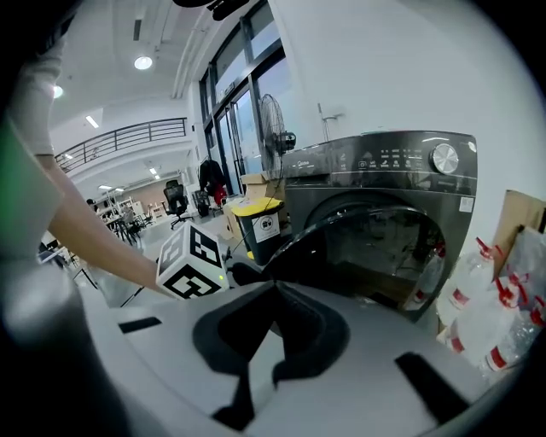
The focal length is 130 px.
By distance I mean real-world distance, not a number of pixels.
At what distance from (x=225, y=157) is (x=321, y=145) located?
10.725 feet

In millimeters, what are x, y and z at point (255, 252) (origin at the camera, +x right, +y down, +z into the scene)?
(-176, 303, 1129)

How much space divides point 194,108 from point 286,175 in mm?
4969

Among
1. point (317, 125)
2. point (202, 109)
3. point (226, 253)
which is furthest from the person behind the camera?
point (202, 109)

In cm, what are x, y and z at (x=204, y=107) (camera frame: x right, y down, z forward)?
(-229.2, -358.5, 309.4)

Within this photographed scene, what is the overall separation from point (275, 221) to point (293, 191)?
0.648 meters

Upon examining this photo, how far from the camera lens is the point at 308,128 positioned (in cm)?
104.6

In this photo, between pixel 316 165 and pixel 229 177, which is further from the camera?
pixel 229 177

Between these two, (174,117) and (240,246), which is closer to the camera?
(240,246)

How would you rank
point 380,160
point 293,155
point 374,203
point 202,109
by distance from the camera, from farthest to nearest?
point 202,109
point 293,155
point 374,203
point 380,160

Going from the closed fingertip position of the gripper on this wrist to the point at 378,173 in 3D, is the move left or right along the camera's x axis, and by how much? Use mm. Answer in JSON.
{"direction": "right", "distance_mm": 259}

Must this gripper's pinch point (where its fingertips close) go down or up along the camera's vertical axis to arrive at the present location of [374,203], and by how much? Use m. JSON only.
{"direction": "up", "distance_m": 0.093}

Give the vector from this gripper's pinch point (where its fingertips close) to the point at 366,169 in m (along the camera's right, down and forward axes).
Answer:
(0.237, -0.177, 0.167)

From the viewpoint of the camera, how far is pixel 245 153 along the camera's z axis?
237.7 centimetres

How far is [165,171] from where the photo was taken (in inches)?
193.40

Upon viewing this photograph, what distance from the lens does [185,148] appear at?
13.038ft

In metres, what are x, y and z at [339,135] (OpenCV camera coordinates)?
(0.526, -0.684, 0.887)

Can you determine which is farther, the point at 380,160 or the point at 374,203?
the point at 374,203

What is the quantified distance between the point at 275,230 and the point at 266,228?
0.339 feet

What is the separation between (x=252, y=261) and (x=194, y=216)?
345.0 cm

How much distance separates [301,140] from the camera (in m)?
1.150

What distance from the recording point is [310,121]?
39.39 inches

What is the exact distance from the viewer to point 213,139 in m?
3.282

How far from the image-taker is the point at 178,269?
4.42 inches

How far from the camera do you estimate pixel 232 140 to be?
241.1cm

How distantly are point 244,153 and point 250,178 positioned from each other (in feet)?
3.612

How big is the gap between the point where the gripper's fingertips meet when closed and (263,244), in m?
1.030
